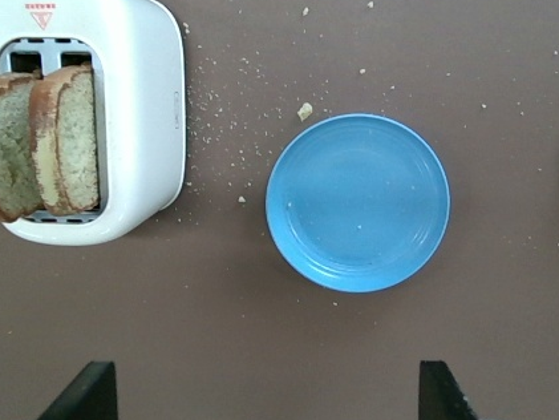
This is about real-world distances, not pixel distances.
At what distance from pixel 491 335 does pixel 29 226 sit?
50.4 cm

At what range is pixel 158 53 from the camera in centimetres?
46.9

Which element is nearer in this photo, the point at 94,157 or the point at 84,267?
the point at 94,157

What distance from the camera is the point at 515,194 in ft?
1.832

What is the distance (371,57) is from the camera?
1.756 feet

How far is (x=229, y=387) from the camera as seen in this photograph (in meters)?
0.645

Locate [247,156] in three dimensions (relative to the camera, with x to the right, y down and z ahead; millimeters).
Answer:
(-35, -60, 573)

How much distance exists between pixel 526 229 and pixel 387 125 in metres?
0.201

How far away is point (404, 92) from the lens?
21.32 inches

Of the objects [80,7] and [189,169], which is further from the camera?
[189,169]

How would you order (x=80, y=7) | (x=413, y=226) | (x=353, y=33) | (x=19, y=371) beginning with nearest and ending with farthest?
(x=80, y=7) < (x=353, y=33) < (x=413, y=226) < (x=19, y=371)

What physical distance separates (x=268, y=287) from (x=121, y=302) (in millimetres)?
178

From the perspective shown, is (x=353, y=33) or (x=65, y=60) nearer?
(x=65, y=60)

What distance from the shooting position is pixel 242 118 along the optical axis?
22.17 inches

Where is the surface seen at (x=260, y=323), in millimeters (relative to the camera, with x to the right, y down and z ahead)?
(-21, 134, 621)

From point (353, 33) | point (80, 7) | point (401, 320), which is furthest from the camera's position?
point (401, 320)

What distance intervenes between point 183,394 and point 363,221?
0.310 m

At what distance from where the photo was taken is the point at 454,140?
0.550 m

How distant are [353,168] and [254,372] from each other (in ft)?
0.912

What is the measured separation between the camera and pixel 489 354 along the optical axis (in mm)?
607

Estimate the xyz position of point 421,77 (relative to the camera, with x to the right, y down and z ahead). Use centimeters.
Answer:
(15.2, -14.1, 53.6)

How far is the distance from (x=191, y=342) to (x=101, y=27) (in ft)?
1.262

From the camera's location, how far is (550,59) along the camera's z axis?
520mm
